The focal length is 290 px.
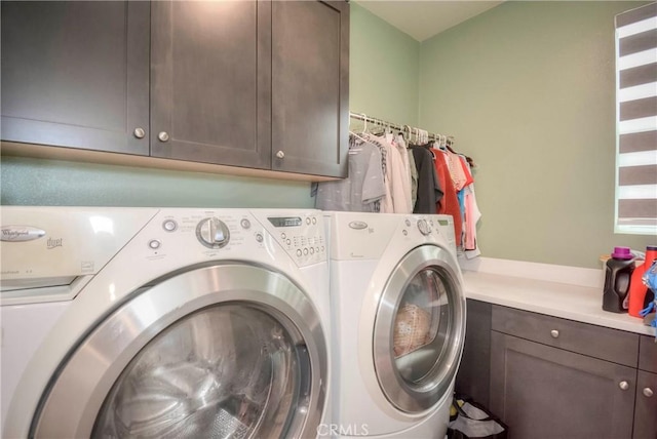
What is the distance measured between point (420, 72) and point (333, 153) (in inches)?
58.3

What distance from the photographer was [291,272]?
77cm

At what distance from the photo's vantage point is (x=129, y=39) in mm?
884

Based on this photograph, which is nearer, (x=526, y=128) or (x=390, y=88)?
(x=526, y=128)

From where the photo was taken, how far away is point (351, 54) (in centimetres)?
191

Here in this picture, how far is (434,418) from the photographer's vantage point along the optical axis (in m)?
1.15

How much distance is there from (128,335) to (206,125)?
0.75 metres

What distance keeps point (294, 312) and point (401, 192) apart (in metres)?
1.02

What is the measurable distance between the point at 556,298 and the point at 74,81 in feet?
6.50

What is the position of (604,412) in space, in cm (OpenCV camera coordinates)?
(104, 73, 110)

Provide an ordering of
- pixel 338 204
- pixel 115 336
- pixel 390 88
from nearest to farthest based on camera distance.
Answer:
pixel 115 336, pixel 338 204, pixel 390 88

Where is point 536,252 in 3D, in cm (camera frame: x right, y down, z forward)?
(126, 20, 178)

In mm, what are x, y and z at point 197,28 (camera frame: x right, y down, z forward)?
(-447, -654, 1000)

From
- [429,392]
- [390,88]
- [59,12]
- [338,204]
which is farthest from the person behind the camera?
[390,88]

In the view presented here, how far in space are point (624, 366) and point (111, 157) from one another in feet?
6.42

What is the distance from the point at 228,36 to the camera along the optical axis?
1.07 m

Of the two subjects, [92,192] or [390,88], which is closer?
[92,192]

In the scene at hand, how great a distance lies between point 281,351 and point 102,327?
432 millimetres

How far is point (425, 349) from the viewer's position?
120 centimetres

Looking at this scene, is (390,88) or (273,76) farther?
(390,88)

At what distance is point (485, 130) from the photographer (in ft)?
6.59

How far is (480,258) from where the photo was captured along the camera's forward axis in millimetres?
2010

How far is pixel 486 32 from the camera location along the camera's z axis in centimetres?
200
